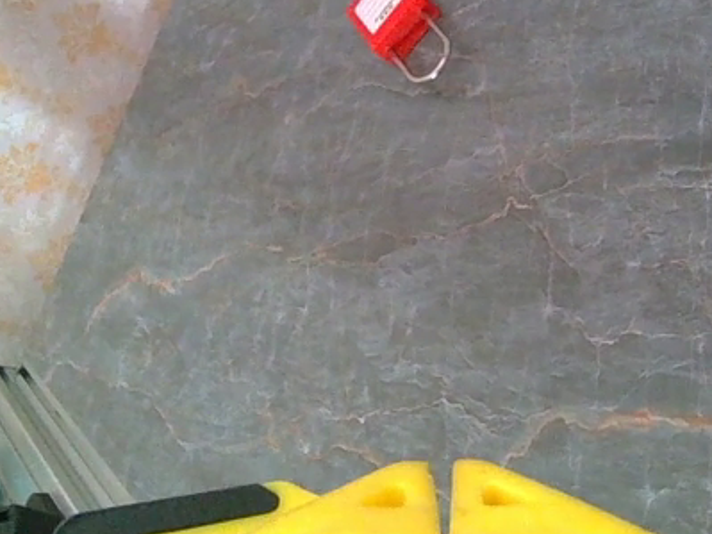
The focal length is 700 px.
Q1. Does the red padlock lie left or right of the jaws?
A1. Left

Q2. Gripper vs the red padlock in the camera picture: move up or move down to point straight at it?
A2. Up

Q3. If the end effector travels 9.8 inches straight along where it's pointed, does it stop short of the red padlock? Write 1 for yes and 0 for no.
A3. 1

